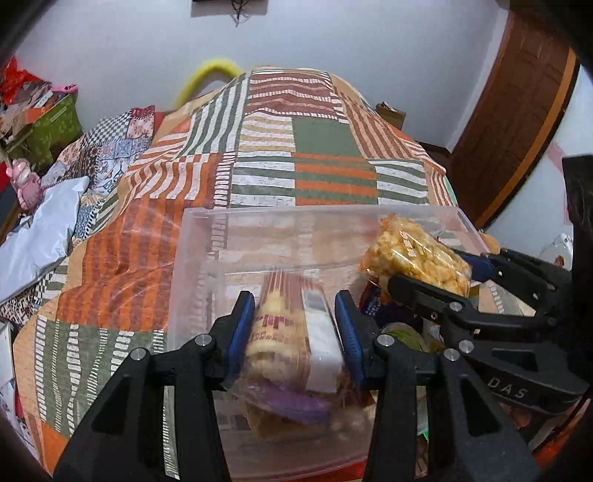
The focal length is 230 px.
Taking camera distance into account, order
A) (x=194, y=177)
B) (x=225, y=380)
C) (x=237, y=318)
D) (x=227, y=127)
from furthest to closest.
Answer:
(x=227, y=127), (x=194, y=177), (x=237, y=318), (x=225, y=380)

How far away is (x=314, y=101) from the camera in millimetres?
397

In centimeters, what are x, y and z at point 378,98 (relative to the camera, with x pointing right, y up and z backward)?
(59.2, 101.9, -135.0)

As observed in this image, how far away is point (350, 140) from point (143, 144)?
2.187 ft

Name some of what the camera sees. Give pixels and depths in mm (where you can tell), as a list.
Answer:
- long cracker pack (286, 326): 90 mm
- clear plastic bin (282, 218)
- pink toy (27, 185)
- green box (51, 129)
- bedspread (325, 148): 335 mm
- white cloth (40, 236)

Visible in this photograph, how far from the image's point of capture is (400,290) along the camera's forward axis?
0.399 feet

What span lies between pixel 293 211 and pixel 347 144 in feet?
0.831

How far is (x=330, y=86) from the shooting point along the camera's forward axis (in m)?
0.444

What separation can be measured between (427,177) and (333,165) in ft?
0.647

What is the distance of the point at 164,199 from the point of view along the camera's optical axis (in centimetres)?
23.0

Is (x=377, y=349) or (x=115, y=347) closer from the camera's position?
(x=377, y=349)

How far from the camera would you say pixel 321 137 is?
34.7cm

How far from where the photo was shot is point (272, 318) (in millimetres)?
92

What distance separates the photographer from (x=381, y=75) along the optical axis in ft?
3.897

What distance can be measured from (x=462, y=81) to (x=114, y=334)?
2.367 m

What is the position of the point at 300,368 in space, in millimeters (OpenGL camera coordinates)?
(1, -47, -74)

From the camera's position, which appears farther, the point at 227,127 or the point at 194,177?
the point at 227,127

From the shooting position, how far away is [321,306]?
0.108m
